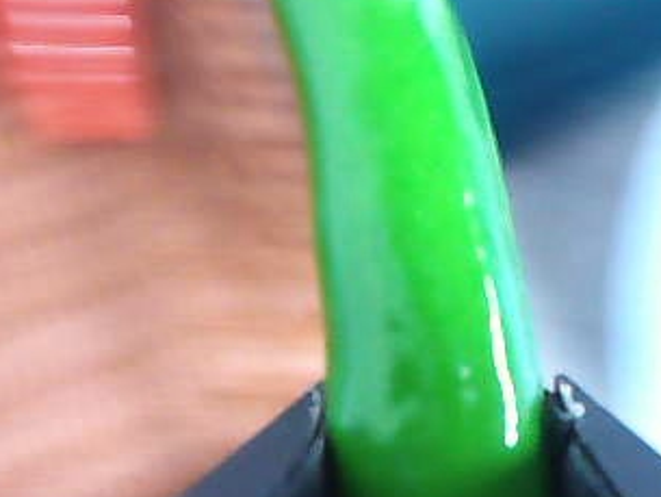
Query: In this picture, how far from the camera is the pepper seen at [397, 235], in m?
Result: 0.110 m
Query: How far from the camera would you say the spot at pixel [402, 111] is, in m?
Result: 0.113 m
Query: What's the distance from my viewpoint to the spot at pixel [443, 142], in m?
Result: 0.113 m
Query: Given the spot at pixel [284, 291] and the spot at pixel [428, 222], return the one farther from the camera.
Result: the spot at pixel [284, 291]
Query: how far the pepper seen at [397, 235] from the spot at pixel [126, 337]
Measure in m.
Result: 0.181 m
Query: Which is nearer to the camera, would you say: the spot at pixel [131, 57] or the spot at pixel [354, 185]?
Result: the spot at pixel [354, 185]
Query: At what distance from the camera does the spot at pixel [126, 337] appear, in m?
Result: 0.279 m
